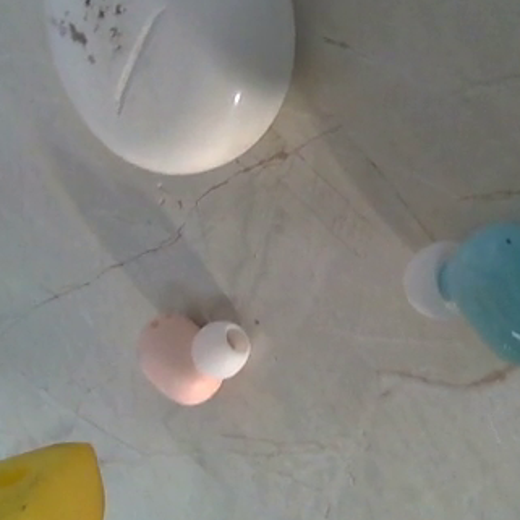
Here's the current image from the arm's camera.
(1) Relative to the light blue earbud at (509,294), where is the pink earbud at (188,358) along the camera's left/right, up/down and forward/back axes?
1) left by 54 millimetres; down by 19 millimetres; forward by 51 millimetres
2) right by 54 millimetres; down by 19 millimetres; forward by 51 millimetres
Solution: 1
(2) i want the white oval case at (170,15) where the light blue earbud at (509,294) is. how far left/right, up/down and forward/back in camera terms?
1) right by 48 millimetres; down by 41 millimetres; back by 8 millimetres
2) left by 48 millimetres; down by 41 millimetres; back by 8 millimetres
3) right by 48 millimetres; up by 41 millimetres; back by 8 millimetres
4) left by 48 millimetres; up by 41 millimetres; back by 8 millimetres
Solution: 1
